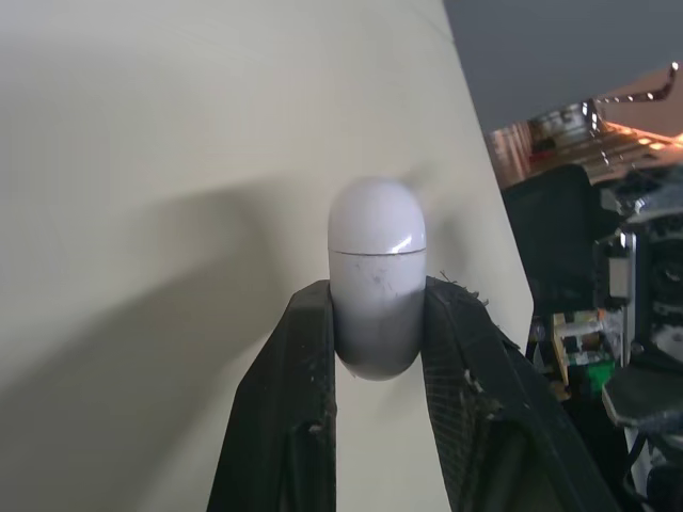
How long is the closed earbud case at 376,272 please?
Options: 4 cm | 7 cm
4 cm
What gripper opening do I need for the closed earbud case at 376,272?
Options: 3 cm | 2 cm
2 cm
